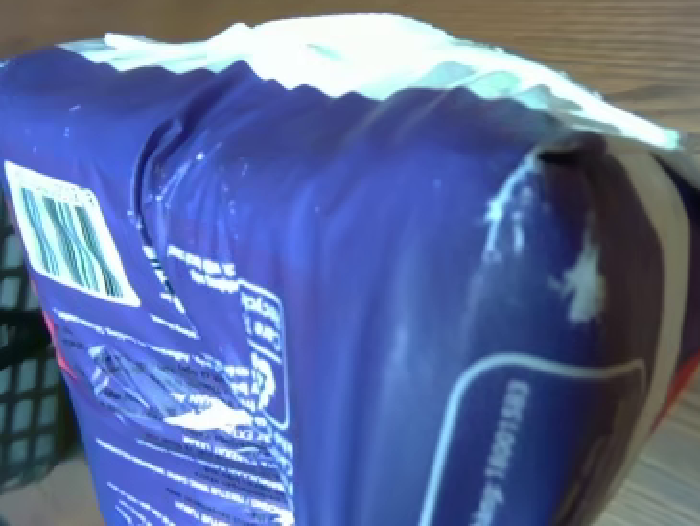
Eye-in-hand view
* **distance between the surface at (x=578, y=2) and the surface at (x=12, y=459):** 581 mm
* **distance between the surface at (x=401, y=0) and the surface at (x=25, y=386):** 452 mm
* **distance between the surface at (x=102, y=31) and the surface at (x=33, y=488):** 494 mm
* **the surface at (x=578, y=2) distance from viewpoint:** 343 mm
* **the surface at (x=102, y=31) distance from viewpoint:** 662 mm
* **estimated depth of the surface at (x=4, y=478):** 571 mm
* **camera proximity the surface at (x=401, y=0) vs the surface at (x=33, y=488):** The surface at (x=401, y=0)
